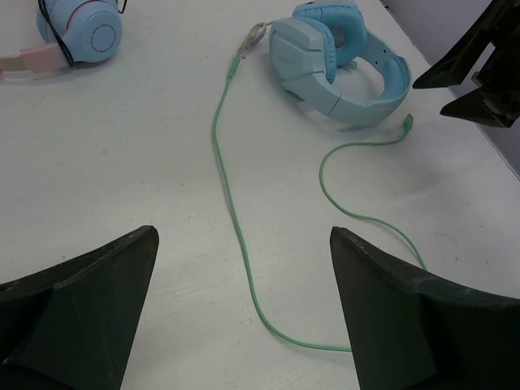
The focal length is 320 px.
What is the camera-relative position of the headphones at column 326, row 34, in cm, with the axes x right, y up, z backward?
(9.2, 20.7, -40.1)
